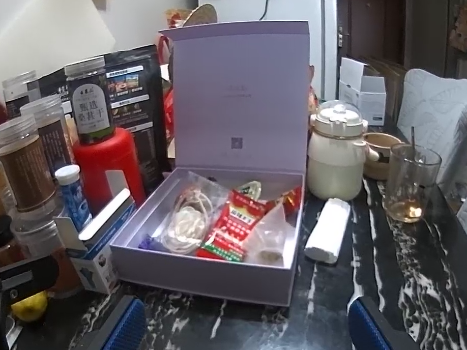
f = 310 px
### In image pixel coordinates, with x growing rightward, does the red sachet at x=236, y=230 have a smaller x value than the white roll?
yes

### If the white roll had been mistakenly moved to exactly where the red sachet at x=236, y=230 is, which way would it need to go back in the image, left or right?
right

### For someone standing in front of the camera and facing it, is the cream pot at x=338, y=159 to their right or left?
left

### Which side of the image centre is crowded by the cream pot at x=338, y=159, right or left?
right

